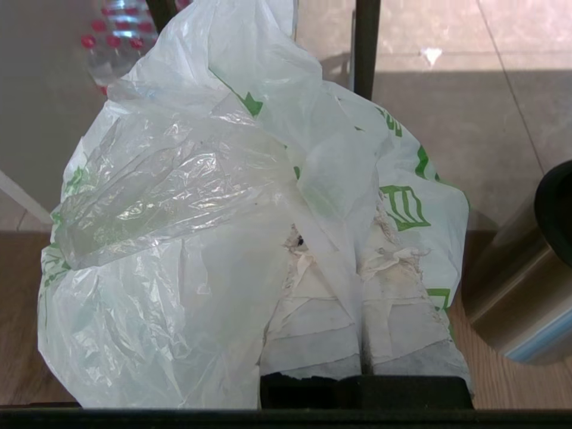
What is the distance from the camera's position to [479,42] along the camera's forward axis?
1.166 metres

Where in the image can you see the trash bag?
[176,238]

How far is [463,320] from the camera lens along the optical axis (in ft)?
2.351

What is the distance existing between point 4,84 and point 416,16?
116.9 cm

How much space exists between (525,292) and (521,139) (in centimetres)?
55.3

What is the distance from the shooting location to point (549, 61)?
109.6 centimetres

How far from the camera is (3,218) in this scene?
0.947 m

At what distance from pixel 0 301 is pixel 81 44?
0.621m

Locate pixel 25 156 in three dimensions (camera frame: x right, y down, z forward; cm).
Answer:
(-53.2, -11.9, 81.3)

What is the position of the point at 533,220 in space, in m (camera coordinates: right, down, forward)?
(0.338, 0.009, 0.502)

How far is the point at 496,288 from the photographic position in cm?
61.8

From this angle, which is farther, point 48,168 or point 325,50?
point 325,50

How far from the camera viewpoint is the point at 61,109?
0.911 meters

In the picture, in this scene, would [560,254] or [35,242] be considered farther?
[35,242]

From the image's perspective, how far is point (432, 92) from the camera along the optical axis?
1.058m

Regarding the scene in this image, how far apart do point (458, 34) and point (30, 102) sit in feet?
3.919

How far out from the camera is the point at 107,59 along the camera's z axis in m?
0.965

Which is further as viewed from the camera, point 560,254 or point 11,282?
point 11,282
